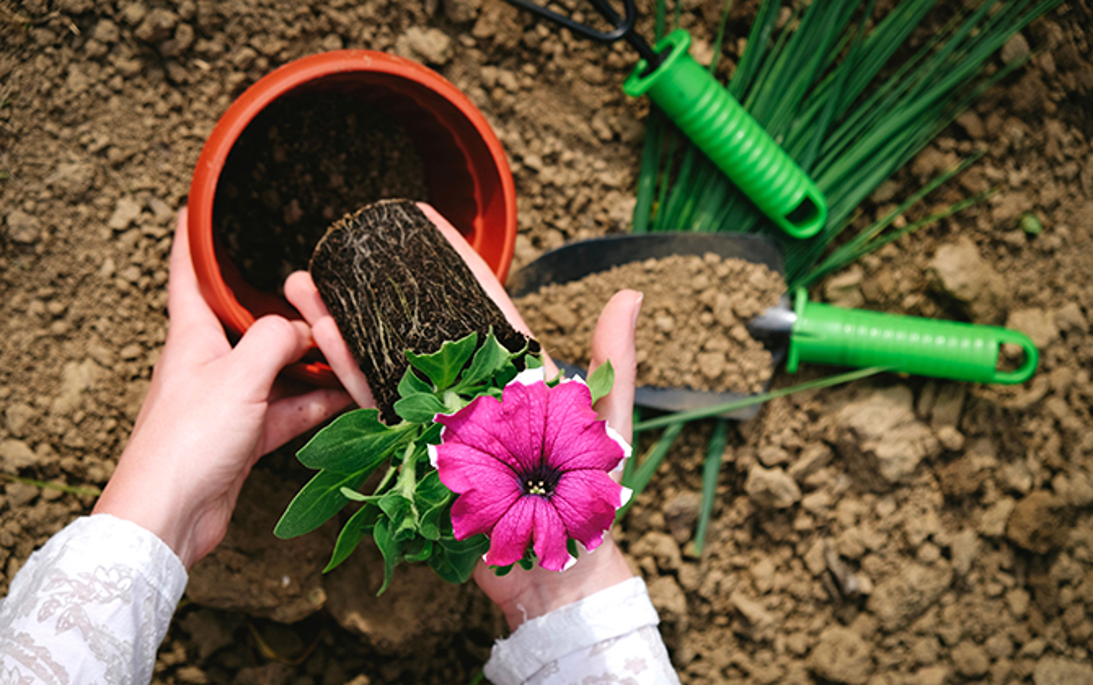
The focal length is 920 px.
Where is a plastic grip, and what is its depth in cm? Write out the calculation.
Position in the image: (904, 344)
Endpoints: (793, 331), (1038, 357)
Apparent size = sqrt((1038 - 793)^2 + (357 - 331)^2) = 246 px
Physical size: about 13.0 cm
Distance from the camera = focal length * physical size / apparent size = 920 * 13.0 / 246 = 48.6 cm
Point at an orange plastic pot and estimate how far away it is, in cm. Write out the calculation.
Position in the image: (439, 149)
Endpoints: (191, 240), (488, 126)
Apparent size = sqrt((488 - 191)^2 + (240 - 126)^2) = 318 px
Physical size: about 15.5 cm
Distance from the camera = focal length * physical size / apparent size = 920 * 15.5 / 318 = 44.8 cm
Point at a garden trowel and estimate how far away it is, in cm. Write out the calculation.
Position in the image: (793, 322)
Endpoints: (524, 268), (1033, 371)
Apparent size = sqrt((1033 - 524)^2 + (371 - 268)^2) = 519 px
Physical size: about 27.5 cm
Distance from the camera = focal length * physical size / apparent size = 920 * 27.5 / 519 = 48.7 cm
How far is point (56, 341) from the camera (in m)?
0.464
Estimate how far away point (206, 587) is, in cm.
45.6
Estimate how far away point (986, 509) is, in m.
0.515
